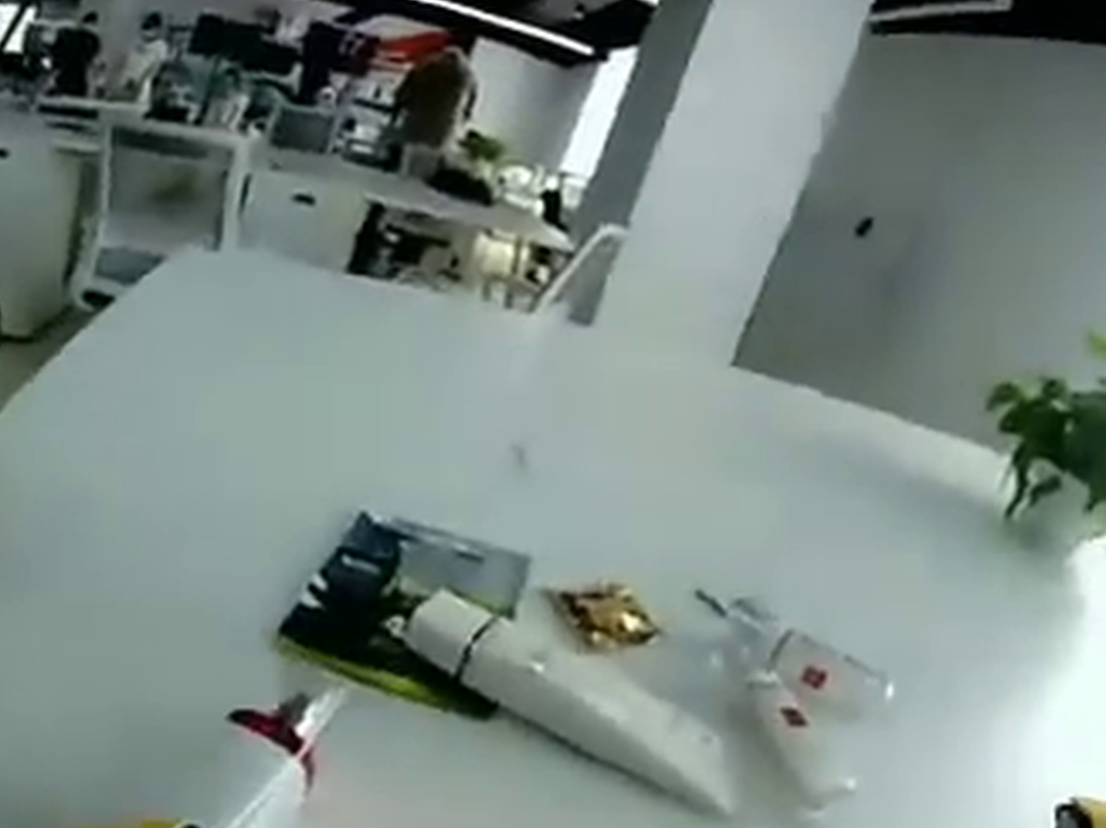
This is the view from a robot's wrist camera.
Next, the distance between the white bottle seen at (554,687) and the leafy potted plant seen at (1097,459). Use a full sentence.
distance from the white bottle seen at (554,687) to the leafy potted plant seen at (1097,459) is roughly 95.5cm
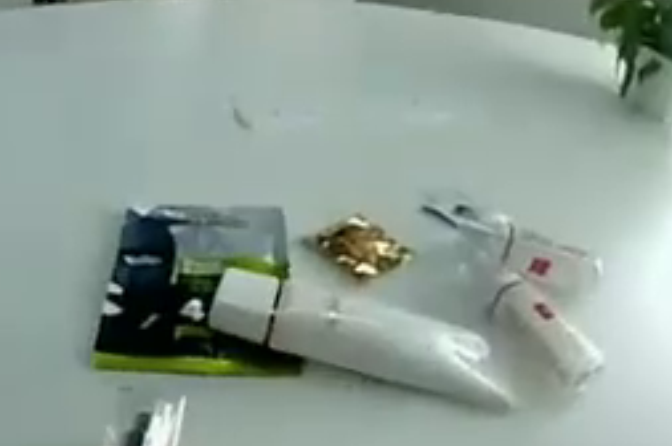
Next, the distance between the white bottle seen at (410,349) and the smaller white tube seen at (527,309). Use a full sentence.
distance from the white bottle seen at (410,349) to the smaller white tube seen at (527,309) is roughly 9.5cm
